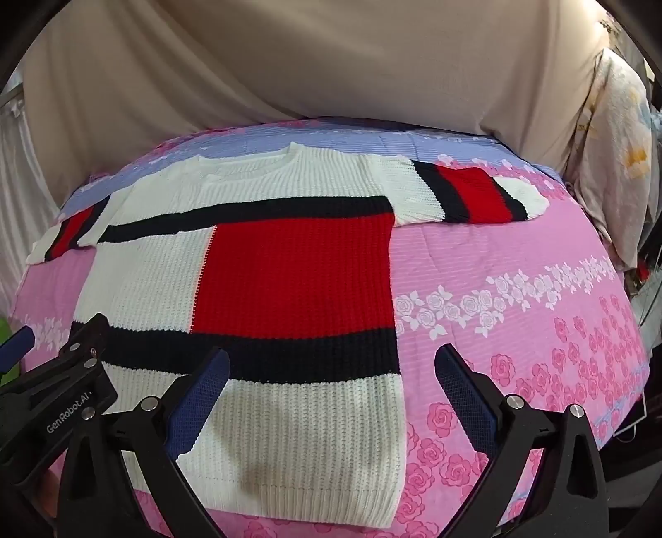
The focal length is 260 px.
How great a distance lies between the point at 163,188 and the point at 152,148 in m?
0.34

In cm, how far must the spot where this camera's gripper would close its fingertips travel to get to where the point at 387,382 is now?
11.3

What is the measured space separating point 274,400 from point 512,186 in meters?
0.57

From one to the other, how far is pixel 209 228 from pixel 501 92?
0.69 metres

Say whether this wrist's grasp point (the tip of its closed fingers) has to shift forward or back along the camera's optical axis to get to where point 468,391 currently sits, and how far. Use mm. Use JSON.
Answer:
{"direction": "back", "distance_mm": 52}

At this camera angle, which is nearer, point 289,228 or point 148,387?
point 148,387

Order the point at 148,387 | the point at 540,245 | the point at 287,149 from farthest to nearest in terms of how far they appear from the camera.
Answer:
the point at 287,149, the point at 540,245, the point at 148,387

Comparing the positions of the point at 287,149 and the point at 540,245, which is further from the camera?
the point at 287,149

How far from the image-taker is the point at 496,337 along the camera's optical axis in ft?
0.80

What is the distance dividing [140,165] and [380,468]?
2.413ft

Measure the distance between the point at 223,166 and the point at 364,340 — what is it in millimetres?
397

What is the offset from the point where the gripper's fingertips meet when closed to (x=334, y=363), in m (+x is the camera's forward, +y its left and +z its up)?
(0.096, -0.002, -0.042)

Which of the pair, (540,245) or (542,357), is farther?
(540,245)

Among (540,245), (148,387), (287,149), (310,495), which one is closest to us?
(310,495)

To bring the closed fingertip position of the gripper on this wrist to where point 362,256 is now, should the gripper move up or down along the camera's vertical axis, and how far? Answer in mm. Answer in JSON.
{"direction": "up", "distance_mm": 61}

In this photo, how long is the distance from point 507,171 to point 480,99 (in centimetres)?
18.8

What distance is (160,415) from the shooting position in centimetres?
6.0

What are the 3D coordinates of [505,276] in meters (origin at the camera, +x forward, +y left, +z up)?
(0.292, -0.240, 0.002)

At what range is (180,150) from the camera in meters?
0.48

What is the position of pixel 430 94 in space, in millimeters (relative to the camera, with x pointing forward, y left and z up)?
(428, -223, 408)

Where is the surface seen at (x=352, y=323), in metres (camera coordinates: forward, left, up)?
(0.246, -0.021, -0.044)

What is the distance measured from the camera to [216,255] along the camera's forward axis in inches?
11.46

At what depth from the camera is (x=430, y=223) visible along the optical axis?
0.34 m

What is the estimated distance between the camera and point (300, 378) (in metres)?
0.21

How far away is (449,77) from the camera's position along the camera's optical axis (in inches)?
14.88

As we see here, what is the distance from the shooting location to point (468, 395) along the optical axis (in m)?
0.08

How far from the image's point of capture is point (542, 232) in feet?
1.16
